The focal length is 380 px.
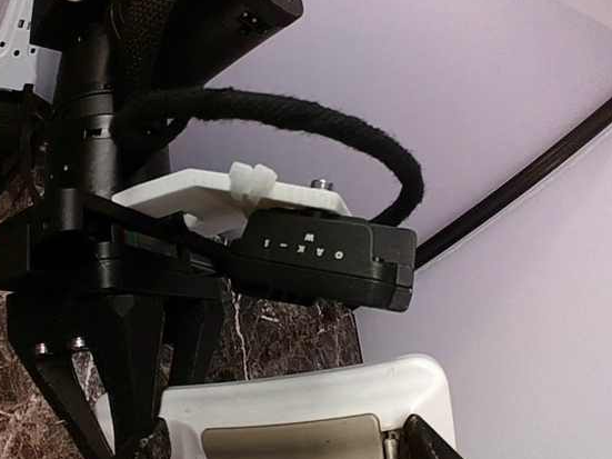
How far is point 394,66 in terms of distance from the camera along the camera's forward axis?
540mm

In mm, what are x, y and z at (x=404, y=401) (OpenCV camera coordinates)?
(28, 48, 98)

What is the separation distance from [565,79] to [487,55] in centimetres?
19.1

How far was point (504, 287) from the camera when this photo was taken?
0.64 m

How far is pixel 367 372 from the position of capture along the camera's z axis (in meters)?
0.11

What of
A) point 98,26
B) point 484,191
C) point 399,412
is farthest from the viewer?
point 484,191

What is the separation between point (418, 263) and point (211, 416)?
0.75 metres

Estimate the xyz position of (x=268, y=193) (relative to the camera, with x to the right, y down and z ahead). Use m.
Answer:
(-0.011, -0.010, 0.106)

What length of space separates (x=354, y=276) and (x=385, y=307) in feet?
0.04

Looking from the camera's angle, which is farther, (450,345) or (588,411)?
(450,345)

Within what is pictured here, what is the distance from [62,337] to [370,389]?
0.322ft

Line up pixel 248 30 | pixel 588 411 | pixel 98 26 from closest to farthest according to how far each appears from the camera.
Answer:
1. pixel 248 30
2. pixel 98 26
3. pixel 588 411

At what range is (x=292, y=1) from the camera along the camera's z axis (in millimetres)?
126

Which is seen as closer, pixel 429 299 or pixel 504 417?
pixel 504 417

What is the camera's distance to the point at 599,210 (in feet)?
1.81

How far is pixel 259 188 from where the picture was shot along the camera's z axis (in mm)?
105

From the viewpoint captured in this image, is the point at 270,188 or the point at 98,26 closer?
the point at 270,188

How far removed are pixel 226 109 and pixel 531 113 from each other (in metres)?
0.71

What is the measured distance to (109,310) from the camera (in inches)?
3.88

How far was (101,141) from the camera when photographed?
0.413ft

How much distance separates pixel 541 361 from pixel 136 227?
635 millimetres

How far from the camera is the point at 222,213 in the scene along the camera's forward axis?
0.412 ft

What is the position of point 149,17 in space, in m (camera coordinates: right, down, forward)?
(-0.052, -0.073, 0.108)
